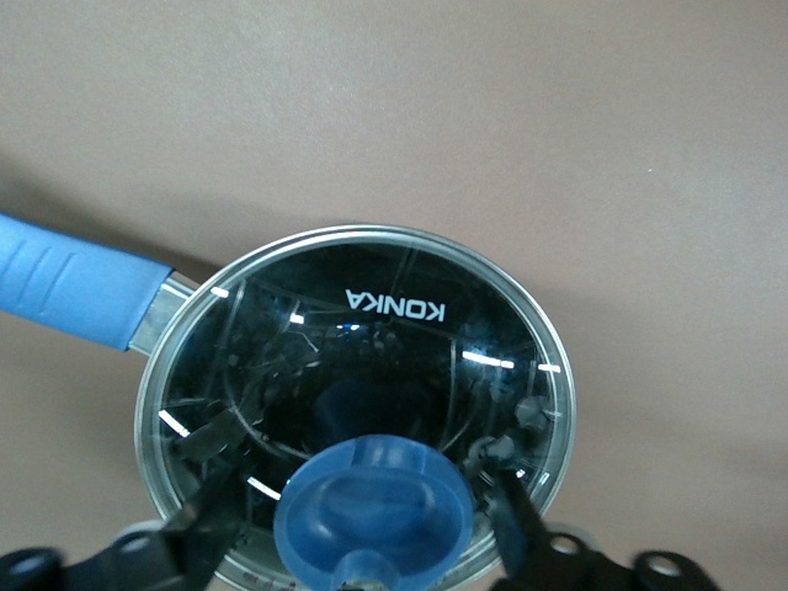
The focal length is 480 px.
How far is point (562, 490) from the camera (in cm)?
31.5
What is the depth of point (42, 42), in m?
0.22
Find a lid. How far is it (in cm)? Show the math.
Position in the image: (337, 335)
Endpoints: (138, 406), (573, 406)
Size in pixels = 573 − 138 = 435 px
True size ≈ 17.1 cm
Distance from the camera = focal length × true size ÷ size in pixels = 480 × 17.1 ÷ 435 = 18.9 cm
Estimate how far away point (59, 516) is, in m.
0.28
